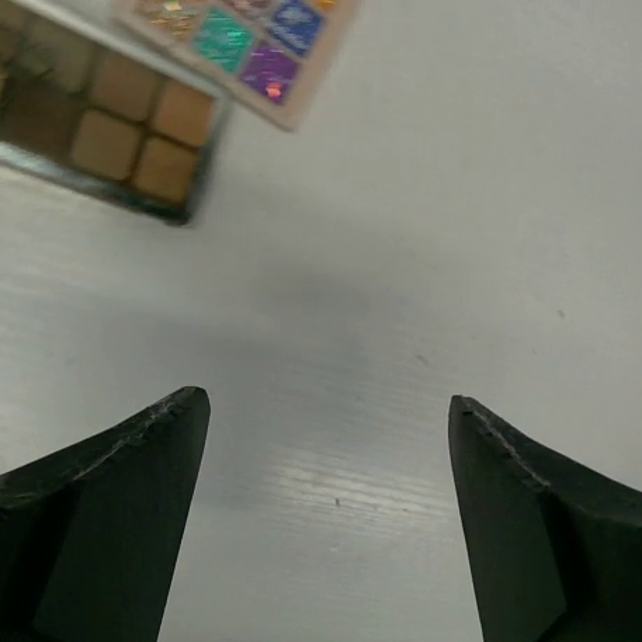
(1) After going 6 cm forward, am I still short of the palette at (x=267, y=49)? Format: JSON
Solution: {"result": true}
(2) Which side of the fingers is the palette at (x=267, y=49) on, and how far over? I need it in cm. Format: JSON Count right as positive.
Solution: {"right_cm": -2.4}
